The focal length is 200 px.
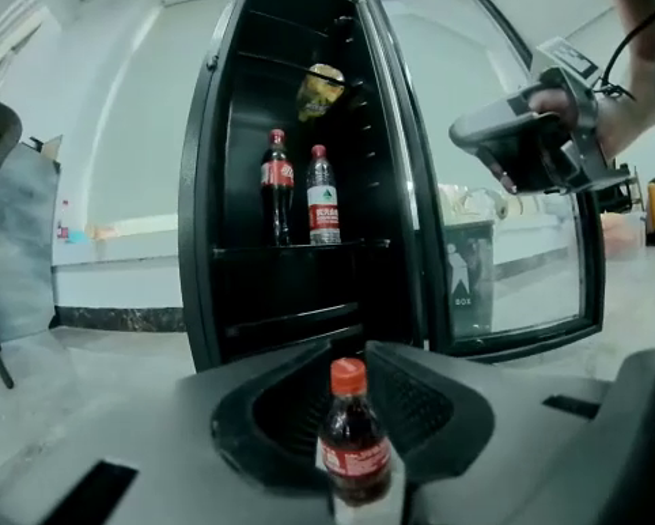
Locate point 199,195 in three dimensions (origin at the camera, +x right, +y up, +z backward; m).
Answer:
(-0.162, 0.080, -0.228)

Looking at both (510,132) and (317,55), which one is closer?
(510,132)

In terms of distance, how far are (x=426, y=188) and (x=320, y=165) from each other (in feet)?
0.732

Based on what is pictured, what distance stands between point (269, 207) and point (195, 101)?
0.689 feet

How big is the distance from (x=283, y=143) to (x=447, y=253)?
0.372 metres

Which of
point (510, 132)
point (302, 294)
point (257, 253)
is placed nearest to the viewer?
point (510, 132)

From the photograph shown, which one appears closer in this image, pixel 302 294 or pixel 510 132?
pixel 510 132

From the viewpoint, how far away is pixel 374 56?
0.331 meters

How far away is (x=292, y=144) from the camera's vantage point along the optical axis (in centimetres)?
42.9

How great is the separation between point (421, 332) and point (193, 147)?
460 mm

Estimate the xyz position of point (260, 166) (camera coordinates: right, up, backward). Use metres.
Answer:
(-0.144, 0.196, -0.391)

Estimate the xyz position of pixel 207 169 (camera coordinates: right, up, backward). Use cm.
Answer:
(-15.7, 11.5, -22.9)

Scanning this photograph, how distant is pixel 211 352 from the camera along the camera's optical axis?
228 millimetres

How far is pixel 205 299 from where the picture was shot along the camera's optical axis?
0.755 ft

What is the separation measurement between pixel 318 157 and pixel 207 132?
0.240m

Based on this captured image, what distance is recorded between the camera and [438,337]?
311mm

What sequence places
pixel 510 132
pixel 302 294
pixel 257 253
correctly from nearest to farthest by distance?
pixel 510 132, pixel 257 253, pixel 302 294

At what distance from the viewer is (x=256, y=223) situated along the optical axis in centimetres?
38.7

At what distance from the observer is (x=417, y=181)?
12.48 inches

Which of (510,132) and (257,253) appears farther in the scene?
(257,253)

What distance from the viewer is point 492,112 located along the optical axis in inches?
5.14

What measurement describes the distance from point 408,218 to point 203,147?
1.109 ft

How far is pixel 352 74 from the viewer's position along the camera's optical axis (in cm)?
38.3
